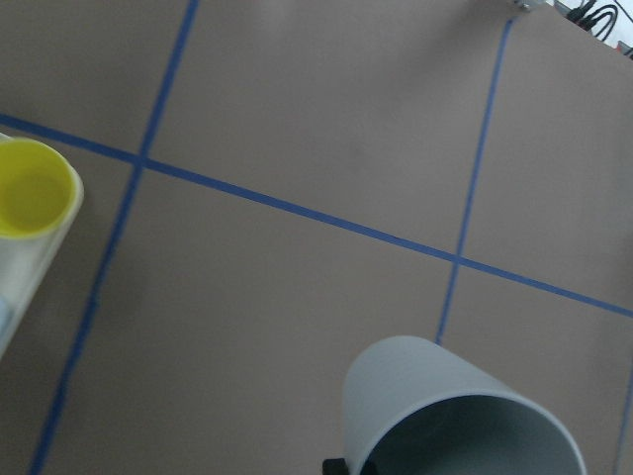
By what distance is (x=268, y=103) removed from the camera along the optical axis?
50.1 centimetres

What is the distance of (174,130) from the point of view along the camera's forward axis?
1.524ft

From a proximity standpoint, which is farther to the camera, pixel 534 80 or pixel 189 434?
pixel 534 80

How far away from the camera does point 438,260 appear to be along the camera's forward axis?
57.0cm

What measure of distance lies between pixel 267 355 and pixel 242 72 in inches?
11.94

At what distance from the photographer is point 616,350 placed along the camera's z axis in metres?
0.675

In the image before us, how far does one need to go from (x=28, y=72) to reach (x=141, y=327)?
0.258 metres

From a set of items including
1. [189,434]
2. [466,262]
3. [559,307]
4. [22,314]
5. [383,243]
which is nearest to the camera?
[22,314]

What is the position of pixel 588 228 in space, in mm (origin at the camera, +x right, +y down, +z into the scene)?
(393, -18, 664)

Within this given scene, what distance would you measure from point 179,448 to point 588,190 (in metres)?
0.637

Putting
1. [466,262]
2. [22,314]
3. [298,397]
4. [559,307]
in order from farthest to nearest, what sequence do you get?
[559,307], [466,262], [298,397], [22,314]

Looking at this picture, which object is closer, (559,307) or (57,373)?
(57,373)

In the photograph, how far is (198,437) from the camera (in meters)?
0.460

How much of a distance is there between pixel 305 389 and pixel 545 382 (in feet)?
1.137

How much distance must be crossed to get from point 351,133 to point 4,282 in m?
0.377

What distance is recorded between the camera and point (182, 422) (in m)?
0.455

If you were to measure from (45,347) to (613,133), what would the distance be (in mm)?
789

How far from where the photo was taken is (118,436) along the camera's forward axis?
433mm

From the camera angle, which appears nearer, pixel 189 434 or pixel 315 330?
pixel 189 434

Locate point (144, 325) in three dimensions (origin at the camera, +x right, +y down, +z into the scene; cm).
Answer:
(-16.7, 8.2, 44.6)

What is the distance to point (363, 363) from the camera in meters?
0.200

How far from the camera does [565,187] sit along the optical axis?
0.651 meters

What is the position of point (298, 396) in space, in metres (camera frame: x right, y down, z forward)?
(-0.020, 0.169, 0.499)
